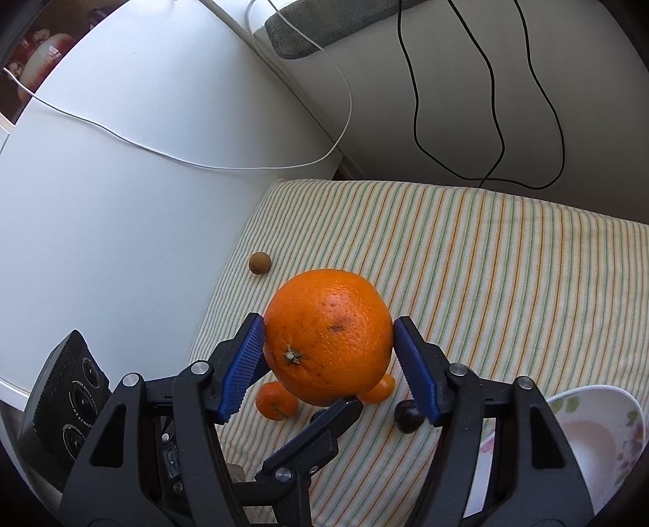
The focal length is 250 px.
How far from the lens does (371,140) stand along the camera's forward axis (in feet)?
1.237

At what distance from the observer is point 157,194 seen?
254mm

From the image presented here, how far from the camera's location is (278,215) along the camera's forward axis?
0.319m

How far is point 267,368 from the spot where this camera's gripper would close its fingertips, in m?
0.056

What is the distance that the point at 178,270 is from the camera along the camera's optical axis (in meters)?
0.298

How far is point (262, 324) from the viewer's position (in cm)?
11.0

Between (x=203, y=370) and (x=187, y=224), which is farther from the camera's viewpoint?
(x=187, y=224)

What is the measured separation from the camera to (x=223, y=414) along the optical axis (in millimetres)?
58

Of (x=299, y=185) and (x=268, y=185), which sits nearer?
(x=299, y=185)

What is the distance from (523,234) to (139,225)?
1.301ft

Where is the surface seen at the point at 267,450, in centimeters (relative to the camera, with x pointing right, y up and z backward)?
(-5.7, -19.0, -18.5)

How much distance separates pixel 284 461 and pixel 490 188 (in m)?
0.423

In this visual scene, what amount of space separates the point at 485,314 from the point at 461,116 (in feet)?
0.797

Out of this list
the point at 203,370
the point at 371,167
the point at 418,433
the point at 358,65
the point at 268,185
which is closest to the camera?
the point at 203,370

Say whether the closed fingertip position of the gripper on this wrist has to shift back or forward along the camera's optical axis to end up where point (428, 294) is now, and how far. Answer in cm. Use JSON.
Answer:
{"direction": "forward", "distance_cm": 4.8}

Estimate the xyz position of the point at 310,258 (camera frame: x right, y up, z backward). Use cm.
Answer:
(-1.6, -0.2, -25.7)

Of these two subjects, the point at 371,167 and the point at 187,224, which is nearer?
the point at 187,224

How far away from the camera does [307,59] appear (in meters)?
0.271

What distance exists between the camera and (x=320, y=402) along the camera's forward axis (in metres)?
0.101

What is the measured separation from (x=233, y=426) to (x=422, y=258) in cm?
26.3

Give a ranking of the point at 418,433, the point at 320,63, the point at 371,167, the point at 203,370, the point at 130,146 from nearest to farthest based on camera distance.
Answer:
the point at 203,370
the point at 418,433
the point at 130,146
the point at 320,63
the point at 371,167

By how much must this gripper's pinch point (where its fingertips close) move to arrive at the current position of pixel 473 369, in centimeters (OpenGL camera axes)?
(10.0, -4.1, -0.8)

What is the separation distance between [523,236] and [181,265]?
15.06 inches

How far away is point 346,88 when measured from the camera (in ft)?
0.971

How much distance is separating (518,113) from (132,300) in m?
0.531

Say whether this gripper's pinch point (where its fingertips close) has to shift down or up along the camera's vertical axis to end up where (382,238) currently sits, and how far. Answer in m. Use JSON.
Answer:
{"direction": "up", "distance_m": 0.052}

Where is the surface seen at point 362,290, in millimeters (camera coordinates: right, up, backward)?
(16, -15, -111)
